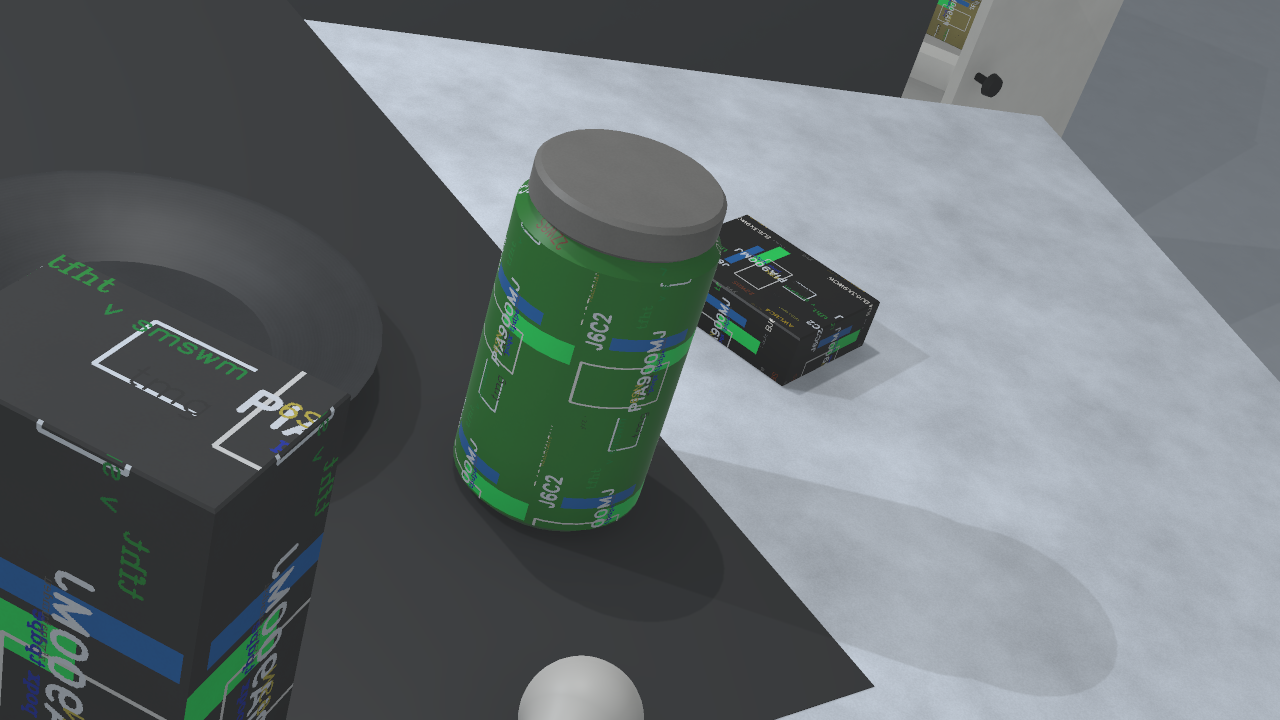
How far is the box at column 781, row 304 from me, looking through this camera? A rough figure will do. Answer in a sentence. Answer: It's roughly 78 centimetres from the lens.
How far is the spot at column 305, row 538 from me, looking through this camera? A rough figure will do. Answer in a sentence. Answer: It's roughly 46 centimetres from the lens.
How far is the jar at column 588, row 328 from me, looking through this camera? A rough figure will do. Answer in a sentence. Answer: It's roughly 58 centimetres from the lens.
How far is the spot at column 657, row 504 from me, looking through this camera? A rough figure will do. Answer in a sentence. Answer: It's roughly 68 centimetres from the lens.
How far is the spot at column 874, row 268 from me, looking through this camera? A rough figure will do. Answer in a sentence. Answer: It's roughly 90 centimetres from the lens.
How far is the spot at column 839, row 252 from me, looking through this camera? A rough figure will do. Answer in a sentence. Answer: It's roughly 90 centimetres from the lens.
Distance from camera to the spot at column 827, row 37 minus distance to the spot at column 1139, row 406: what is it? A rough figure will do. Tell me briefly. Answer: 46 centimetres behind.
